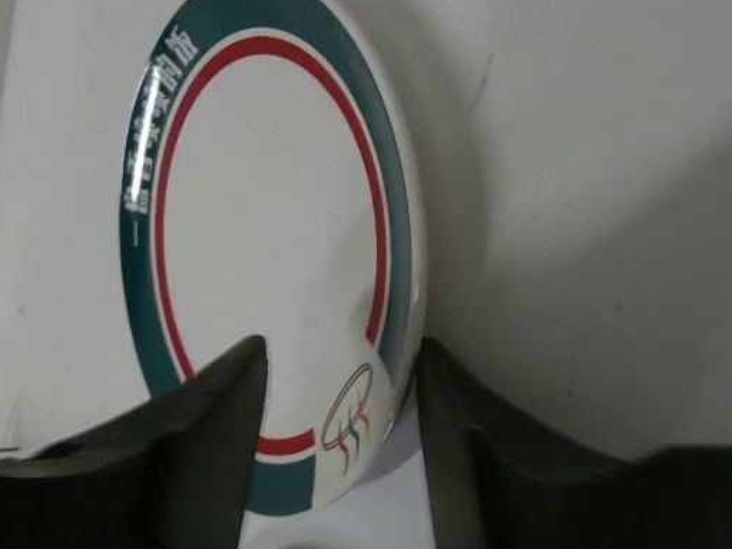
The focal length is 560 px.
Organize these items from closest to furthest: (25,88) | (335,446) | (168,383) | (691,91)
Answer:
(691,91) < (335,446) < (168,383) < (25,88)

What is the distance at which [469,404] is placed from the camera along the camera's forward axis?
95 mm

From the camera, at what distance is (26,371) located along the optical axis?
476mm

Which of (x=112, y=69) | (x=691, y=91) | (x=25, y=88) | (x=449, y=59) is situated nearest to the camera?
(x=691, y=91)

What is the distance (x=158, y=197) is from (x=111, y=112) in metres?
0.09

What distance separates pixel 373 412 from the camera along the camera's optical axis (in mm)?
147

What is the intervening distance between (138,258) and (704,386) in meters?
0.22

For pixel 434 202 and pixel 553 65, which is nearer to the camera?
pixel 553 65

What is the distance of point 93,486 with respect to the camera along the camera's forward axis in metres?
0.06

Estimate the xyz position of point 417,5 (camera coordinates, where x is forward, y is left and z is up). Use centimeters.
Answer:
(14.4, -1.3, 6.9)

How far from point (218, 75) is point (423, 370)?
5.14 inches

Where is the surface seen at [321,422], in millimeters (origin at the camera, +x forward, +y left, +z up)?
(173, 14, -45)

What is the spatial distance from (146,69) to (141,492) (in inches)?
7.56

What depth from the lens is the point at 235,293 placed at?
21.8cm

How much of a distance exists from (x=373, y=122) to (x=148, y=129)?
5.12 inches

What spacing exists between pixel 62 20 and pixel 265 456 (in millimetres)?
302

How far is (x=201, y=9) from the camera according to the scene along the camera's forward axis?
0.600 ft

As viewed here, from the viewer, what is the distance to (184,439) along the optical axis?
0.08 metres

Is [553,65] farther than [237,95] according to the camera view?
No

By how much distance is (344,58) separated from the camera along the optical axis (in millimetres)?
139

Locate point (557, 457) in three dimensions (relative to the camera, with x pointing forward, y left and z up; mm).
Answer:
(71, -24, -23)

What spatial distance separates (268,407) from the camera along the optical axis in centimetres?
19.9
